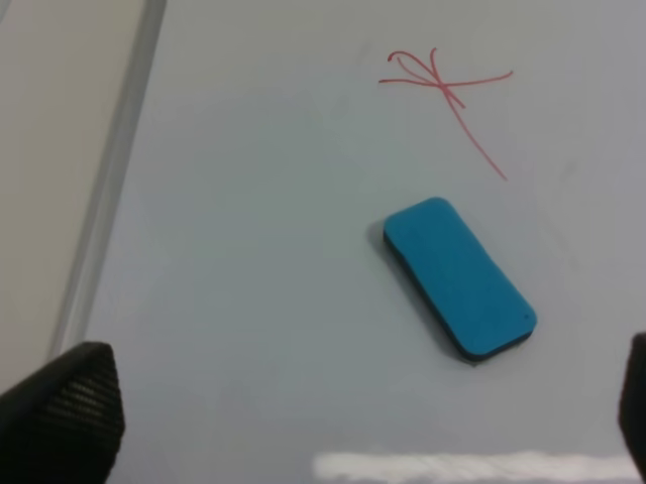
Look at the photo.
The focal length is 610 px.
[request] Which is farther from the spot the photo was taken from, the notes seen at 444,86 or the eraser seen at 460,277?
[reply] notes
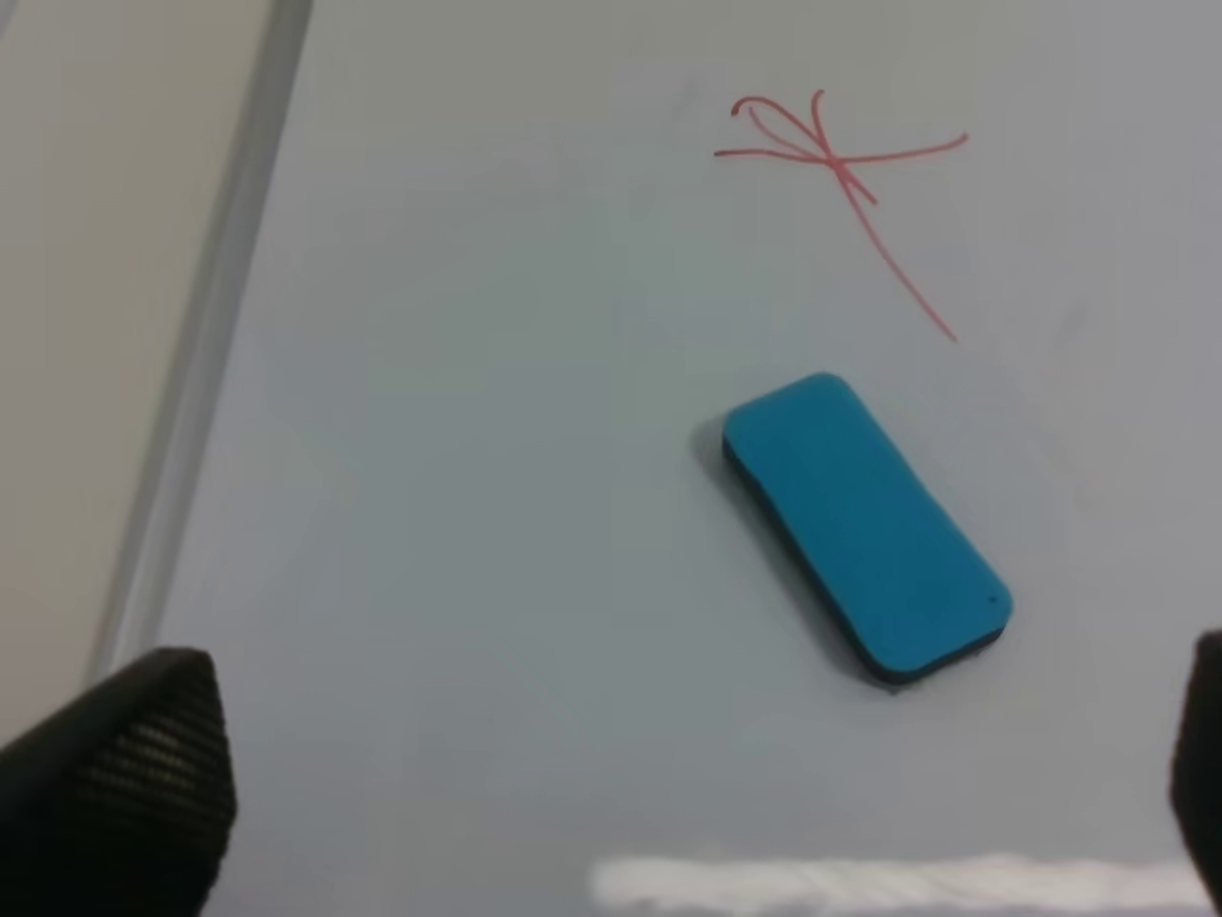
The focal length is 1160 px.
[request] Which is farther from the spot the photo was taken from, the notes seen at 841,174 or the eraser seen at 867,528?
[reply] notes
